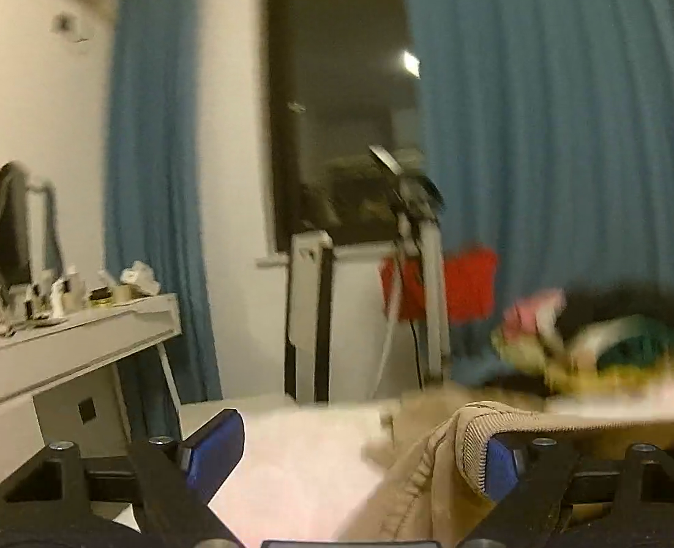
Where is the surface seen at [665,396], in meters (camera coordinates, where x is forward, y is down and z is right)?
(0.577, 0.188, 0.527)

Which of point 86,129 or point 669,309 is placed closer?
point 669,309

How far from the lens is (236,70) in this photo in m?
2.012

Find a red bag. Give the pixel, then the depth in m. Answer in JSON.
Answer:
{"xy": [471, 285], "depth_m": 1.260}

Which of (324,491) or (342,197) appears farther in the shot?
(342,197)

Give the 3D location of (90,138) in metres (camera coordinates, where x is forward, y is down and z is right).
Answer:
(1.923, -0.674, -1.192)

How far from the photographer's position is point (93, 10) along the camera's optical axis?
6.055ft

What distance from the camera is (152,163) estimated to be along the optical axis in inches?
80.38

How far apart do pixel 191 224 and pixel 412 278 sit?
1.183 meters

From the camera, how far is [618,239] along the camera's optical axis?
134.5 cm

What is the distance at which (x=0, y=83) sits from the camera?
1.343 metres

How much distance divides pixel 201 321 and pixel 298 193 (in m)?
0.733

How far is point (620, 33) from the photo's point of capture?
1315 mm

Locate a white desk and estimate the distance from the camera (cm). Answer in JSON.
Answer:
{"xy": [42, 360], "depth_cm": 107.8}

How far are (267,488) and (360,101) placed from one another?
177.9 cm

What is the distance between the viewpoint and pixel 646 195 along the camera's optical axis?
1329 millimetres

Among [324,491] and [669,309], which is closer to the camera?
[324,491]

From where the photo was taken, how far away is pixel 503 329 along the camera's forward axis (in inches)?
53.45

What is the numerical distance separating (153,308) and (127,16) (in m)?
1.611
